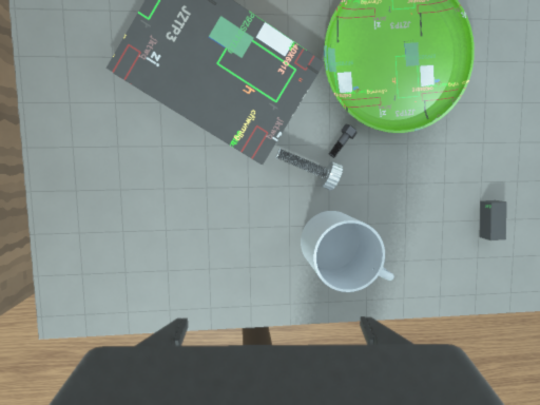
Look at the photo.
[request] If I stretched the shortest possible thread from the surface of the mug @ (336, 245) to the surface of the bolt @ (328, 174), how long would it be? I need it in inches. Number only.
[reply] 1.2
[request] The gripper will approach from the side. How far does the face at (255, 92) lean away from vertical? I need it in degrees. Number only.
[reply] 90
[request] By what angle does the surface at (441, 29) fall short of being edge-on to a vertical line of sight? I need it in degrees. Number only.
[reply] 89
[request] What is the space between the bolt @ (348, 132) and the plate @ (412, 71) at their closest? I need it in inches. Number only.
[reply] 0.4
